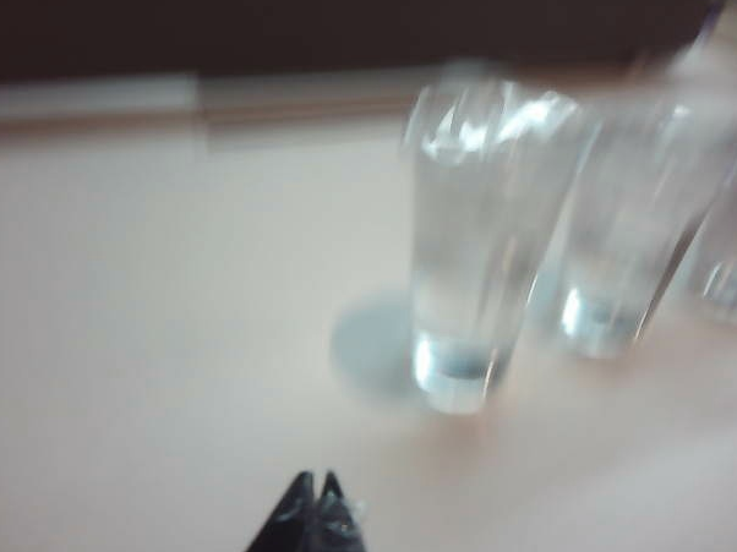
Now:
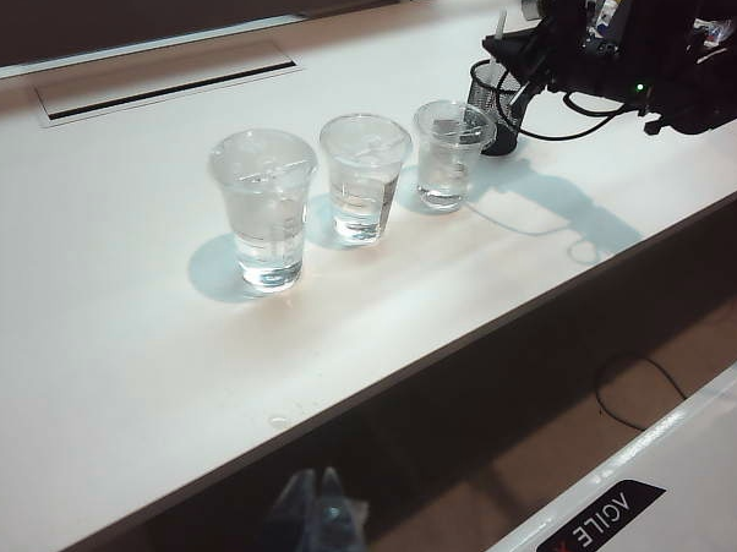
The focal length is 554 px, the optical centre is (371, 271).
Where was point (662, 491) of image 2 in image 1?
out of view
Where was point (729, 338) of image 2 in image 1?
out of view
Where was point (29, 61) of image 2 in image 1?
[208, 92]
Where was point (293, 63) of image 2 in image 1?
hidden
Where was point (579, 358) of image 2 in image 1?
out of view
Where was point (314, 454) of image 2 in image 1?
out of view
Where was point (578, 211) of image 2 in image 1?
out of view
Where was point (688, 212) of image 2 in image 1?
out of view
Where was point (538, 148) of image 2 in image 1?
out of view
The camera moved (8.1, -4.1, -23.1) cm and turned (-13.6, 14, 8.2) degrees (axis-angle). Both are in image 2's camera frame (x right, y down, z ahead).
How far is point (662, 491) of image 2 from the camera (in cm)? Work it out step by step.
Match in image 1: out of view, so can't triangulate
Estimated depth ≈ 47.5 cm
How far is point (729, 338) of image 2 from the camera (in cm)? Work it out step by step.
Match in image 1: out of view, so can't triangulate
Estimated depth ≈ 159.6 cm
